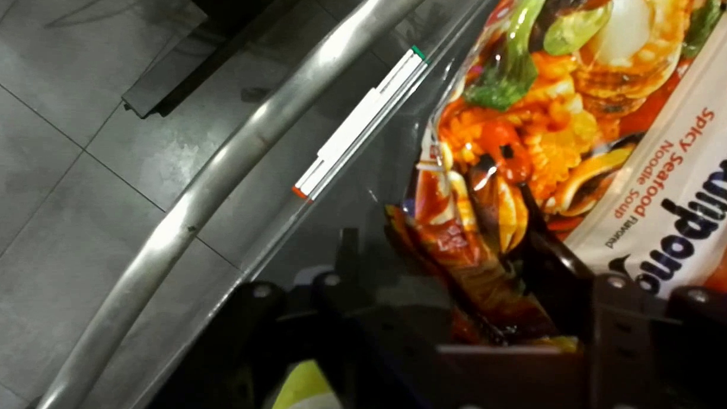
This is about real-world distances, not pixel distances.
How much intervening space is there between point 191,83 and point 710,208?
1.019m

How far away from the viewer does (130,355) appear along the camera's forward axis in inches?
41.86

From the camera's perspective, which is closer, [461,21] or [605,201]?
[605,201]

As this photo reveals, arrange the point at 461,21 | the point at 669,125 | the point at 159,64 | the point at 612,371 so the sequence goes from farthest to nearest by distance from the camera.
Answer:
1. the point at 159,64
2. the point at 461,21
3. the point at 669,125
4. the point at 612,371

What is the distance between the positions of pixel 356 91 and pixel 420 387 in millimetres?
958

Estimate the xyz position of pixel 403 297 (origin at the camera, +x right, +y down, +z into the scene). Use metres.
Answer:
(0.018, 0.042, 0.195)

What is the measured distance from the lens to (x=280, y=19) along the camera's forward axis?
96.8 cm

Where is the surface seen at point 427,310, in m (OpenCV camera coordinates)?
(0.029, 0.048, 0.196)

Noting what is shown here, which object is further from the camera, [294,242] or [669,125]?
[294,242]

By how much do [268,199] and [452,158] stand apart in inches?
35.59

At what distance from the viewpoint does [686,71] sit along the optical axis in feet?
0.478

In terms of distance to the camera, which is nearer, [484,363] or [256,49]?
[484,363]

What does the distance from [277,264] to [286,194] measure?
0.840 metres

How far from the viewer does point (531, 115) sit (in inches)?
5.79

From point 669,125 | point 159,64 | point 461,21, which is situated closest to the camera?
point 669,125

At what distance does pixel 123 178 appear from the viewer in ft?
3.290

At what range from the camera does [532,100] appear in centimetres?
14.6

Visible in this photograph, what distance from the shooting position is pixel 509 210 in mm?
148

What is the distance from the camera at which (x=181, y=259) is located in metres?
1.033

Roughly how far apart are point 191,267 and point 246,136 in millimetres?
852

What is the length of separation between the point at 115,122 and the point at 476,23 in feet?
3.345

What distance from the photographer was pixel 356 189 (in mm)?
189

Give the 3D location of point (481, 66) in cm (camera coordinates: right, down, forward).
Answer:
(4.1, -4.8, 15.1)
